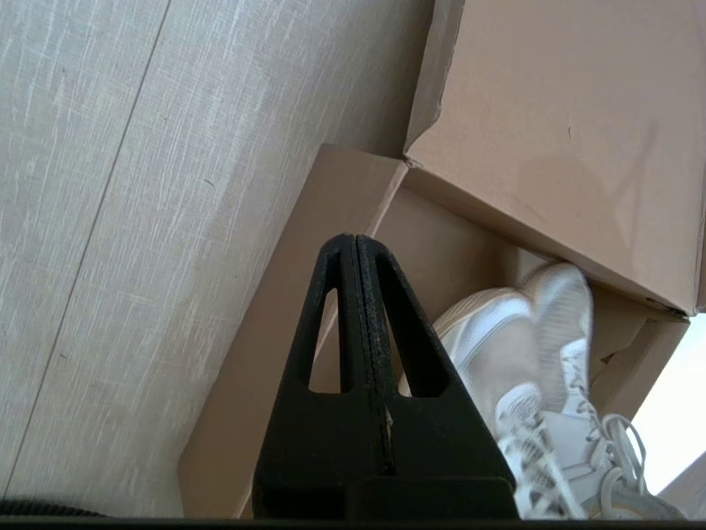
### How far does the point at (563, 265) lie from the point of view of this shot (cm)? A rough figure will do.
Approximately 35 cm.

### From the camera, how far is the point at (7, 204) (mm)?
The depth is 280 mm.

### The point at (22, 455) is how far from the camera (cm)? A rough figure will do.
33 cm.

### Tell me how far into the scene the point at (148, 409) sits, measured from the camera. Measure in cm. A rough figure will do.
Roughly 36 cm.

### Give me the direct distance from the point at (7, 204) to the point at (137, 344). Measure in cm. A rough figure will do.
About 13 cm apart.

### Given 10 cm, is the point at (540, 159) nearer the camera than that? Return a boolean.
False

